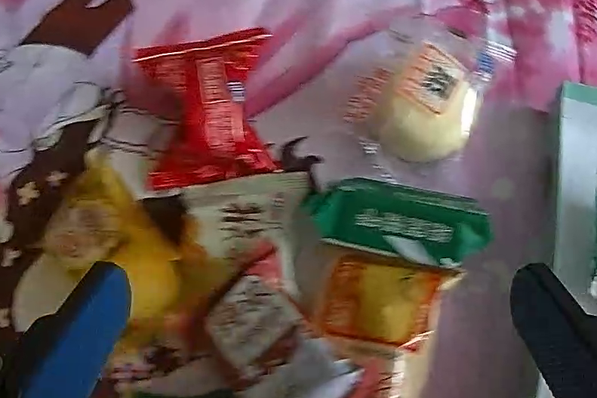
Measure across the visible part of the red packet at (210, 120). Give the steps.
True size ≈ 7.5 cm
Opposite edges: (201, 41), (217, 180)
Apparent size = √((217 − 201)² + (180 − 41)²) = 140 px
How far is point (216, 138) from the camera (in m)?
0.221
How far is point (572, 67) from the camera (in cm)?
28.4
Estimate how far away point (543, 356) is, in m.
0.086
